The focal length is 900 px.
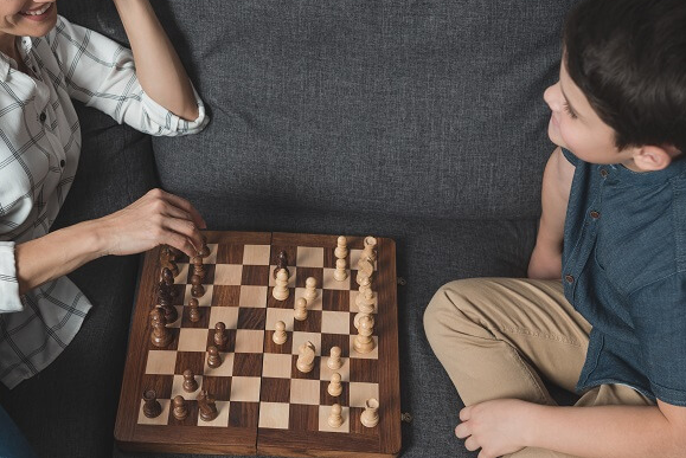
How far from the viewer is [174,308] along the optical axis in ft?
5.56

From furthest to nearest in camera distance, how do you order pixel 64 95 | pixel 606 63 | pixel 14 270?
pixel 64 95 → pixel 14 270 → pixel 606 63

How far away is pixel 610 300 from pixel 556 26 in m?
0.56

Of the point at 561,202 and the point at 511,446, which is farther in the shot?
the point at 561,202

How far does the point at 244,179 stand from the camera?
1.94 metres

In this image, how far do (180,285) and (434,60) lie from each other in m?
0.68

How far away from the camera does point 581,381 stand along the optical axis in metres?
1.64

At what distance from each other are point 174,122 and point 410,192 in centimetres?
52

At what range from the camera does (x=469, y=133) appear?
74.0 inches

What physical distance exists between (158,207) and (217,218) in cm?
40

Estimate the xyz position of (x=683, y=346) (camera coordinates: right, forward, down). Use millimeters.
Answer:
(490, 1334, 169)

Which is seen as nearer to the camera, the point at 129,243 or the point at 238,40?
the point at 129,243

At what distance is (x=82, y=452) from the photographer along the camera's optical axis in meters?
1.54

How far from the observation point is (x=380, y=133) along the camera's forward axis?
188cm

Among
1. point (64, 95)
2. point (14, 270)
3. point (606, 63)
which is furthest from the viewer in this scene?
point (64, 95)

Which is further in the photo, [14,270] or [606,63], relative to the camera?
[14,270]

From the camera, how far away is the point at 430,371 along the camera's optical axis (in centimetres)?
171

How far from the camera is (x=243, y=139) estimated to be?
6.23 feet

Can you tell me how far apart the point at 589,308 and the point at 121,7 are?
3.40ft

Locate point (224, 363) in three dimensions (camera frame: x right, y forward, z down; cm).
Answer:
(-22, 164, 25)

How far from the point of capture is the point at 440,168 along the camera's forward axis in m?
1.91

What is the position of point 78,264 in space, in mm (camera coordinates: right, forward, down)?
(-455, 1527, 61)

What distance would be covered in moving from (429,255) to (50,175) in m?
0.79
